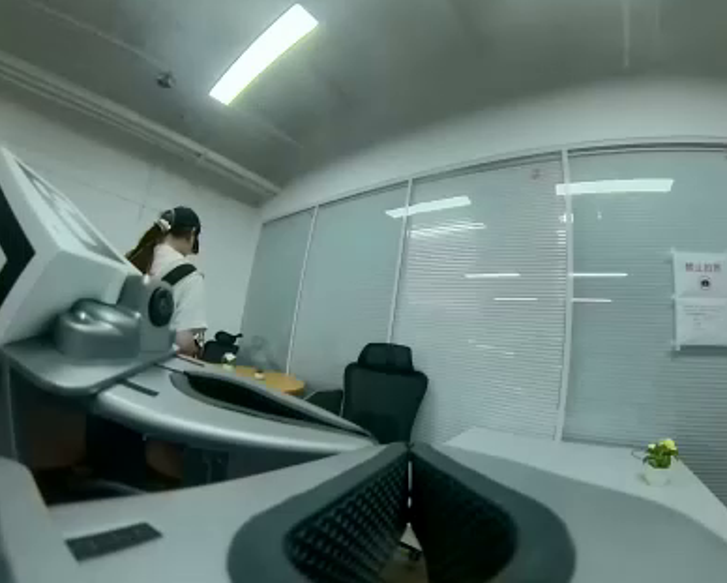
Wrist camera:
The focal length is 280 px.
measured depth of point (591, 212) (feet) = 3.8
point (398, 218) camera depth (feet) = 6.4
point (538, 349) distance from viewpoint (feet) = 4.0
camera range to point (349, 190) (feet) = 7.7
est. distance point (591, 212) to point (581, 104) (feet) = 2.6
